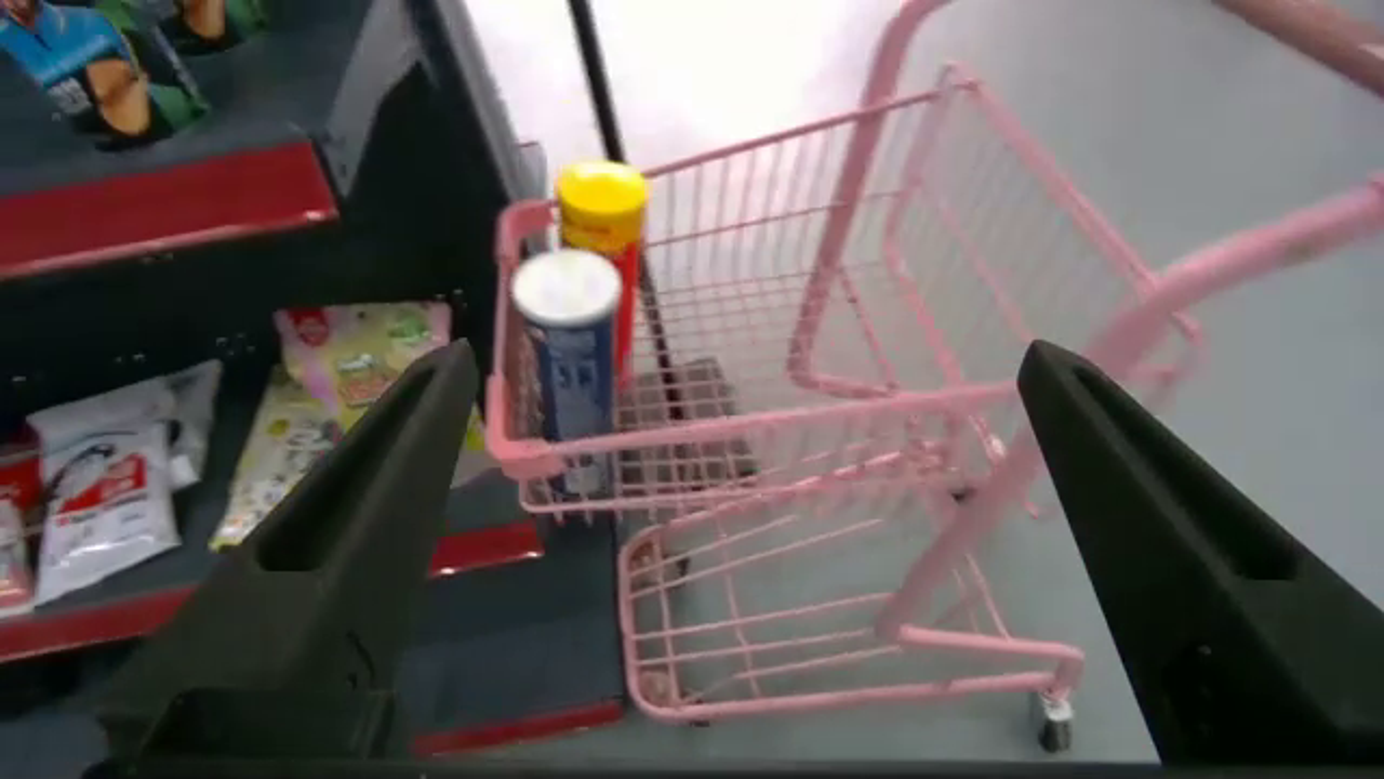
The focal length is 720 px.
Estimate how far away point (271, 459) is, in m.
0.745
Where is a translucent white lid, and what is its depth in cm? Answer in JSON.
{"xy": [565, 288], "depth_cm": 44.6}
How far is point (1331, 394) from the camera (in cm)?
129.4
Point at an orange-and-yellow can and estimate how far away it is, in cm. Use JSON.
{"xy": [602, 187], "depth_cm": 51.9}
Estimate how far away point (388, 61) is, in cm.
49.9
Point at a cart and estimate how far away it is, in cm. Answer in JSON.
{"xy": [805, 544], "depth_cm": 114.3}
